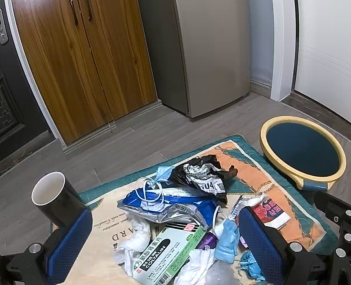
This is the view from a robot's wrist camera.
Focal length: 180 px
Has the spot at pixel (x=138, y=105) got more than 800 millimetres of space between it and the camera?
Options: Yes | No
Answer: Yes
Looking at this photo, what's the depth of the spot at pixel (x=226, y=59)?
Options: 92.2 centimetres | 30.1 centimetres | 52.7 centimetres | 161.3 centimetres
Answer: 92.2 centimetres
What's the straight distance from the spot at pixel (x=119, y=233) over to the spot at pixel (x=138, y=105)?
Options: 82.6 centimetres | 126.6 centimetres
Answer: 82.6 centimetres
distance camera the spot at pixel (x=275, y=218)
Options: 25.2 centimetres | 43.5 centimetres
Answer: 25.2 centimetres
